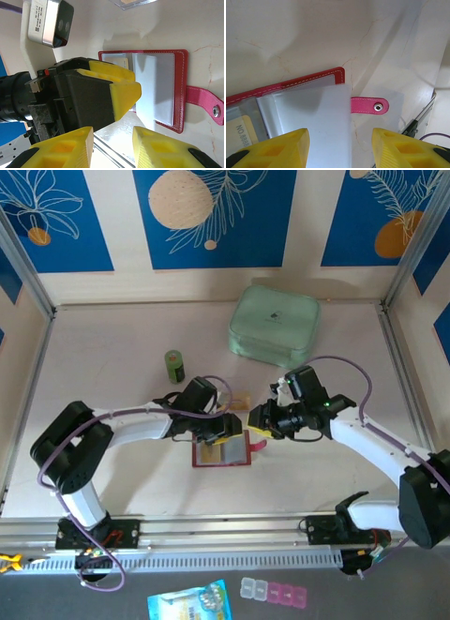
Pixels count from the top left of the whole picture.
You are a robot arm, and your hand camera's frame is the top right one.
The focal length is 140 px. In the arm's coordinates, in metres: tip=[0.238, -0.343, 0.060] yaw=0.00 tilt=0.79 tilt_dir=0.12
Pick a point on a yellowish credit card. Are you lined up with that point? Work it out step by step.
Yellowish credit card: at (238, 131)
Spot straight below the gripper: (314, 117)
Offset right in the image ≈ -0.050 m
Offset up in the image ≈ 0.015 m (measured parallel to the ground, though from here the point appears below the landing spot)
Image right, in the arm's axes = (cos(yaw), sin(yaw)) = (cos(0.00), sin(0.00)) = (1.000, 0.000)
Image up, in the arm's axes = (-sin(yaw), cos(yaw)) = (0.000, 1.000)
Move = offset right × image right + offset up × image up = -0.050 × (1.000, 0.000) + 0.015 × (0.000, 1.000) = (-0.050, 0.015) m
New position = tip + move = (0.238, -0.343) + (-0.050, 0.015) = (0.188, -0.328) m
Length of the move = √((-0.050)² + 0.015²) = 0.052 m
Lined up (within 0.02 m)? 0.052 ≥ 0.02, so no
